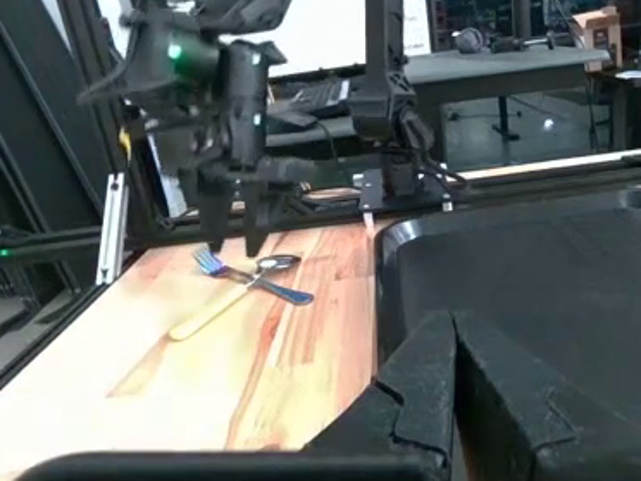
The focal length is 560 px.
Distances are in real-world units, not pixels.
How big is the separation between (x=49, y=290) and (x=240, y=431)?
112.16 inches

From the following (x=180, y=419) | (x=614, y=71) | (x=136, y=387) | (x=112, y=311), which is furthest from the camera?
(x=614, y=71)

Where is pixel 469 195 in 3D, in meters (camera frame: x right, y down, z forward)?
(0.201, -0.060, 0.728)

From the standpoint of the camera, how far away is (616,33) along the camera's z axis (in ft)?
7.572

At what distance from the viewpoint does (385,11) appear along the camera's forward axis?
670 mm

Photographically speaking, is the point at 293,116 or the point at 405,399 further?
the point at 293,116

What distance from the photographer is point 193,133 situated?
0.523 metres

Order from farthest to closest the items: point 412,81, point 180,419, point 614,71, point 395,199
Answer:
point 614,71 > point 412,81 > point 395,199 > point 180,419

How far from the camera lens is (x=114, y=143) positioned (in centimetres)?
75.3

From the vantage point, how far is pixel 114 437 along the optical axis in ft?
1.357

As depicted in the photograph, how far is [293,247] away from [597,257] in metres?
0.357

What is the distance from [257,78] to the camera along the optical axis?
551 mm

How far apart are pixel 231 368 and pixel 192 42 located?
0.289 metres

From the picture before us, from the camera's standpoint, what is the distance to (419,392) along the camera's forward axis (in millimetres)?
69

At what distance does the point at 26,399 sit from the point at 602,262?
517 mm

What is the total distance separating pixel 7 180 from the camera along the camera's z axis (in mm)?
2690

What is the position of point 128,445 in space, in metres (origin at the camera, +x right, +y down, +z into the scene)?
(-0.128, 0.139, 0.402)

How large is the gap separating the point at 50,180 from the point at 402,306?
273.3cm

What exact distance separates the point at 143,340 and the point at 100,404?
0.308 ft

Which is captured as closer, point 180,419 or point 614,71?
point 180,419

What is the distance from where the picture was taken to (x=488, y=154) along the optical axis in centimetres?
359.5

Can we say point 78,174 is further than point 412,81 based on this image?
Yes

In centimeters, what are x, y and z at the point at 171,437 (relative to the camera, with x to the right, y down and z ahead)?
(-9.9, 13.4, 40.0)
